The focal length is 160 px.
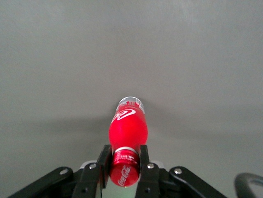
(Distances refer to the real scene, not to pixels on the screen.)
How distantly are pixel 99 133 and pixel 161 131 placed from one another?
5.39 inches

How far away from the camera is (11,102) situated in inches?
12.91

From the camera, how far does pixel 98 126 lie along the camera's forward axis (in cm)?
34.3

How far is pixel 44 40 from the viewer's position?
0.300 meters

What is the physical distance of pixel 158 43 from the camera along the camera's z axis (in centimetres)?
30.4

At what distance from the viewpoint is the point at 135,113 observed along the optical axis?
0.216 m

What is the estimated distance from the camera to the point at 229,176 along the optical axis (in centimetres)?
37.8

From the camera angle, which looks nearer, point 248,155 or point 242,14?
point 242,14

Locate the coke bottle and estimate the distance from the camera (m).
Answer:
[127, 127], 0.182 m

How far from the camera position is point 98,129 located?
1.130 feet

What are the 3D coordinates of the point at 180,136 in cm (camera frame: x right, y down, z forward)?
(10.5, 8.2, 35.1)

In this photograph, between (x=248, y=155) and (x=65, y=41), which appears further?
(x=248, y=155)

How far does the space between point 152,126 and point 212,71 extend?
0.553ft

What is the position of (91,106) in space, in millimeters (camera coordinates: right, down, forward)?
(-89, 15, 332)

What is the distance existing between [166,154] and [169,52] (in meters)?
0.225

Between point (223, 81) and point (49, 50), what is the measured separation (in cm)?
35.4

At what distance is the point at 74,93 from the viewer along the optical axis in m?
0.325

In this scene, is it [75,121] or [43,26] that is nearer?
[43,26]
